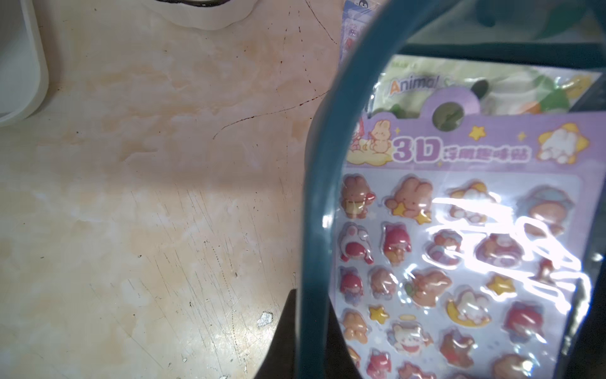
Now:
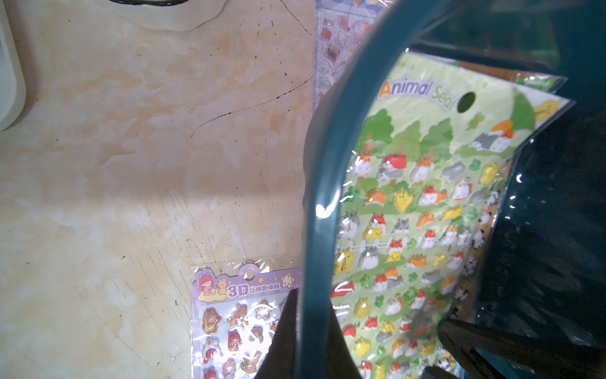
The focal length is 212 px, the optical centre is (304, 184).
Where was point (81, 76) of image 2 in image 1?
[105, 68]
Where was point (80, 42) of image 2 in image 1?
[105, 32]
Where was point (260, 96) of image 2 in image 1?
[284, 102]
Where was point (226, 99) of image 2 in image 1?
[250, 102]
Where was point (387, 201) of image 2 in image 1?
moved
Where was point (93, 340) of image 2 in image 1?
[105, 338]
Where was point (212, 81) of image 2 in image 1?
[237, 83]
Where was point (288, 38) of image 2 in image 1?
[314, 45]
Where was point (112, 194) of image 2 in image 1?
[132, 192]
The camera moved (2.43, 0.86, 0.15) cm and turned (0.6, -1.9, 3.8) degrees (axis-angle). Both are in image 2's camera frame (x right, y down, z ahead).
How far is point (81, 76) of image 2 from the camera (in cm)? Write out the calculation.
In image 1: (105, 68)
Lens distortion: small, but non-square pixels can throw off triangulation
Depth by eye ≈ 17.0 cm
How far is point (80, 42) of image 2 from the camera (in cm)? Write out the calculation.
In image 1: (105, 32)
Lens distortion: small, but non-square pixels can throw off triangulation
Depth by eye ≈ 17.1 cm
